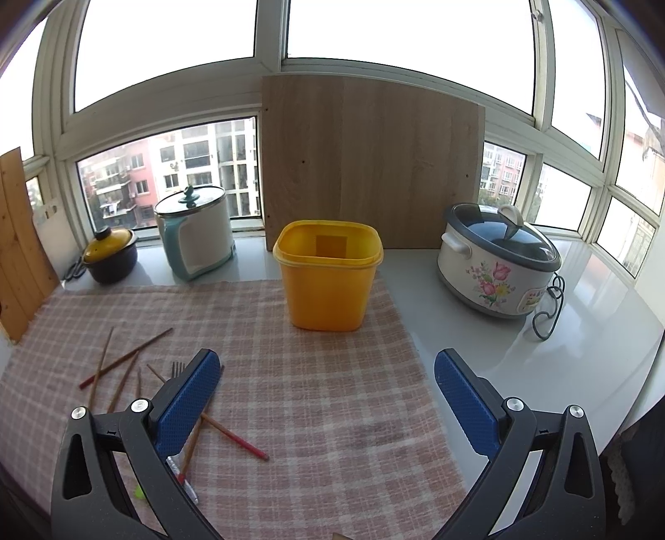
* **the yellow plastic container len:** 6.8 inches
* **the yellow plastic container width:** 4.8 inches
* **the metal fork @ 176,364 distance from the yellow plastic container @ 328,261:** 11.0 inches
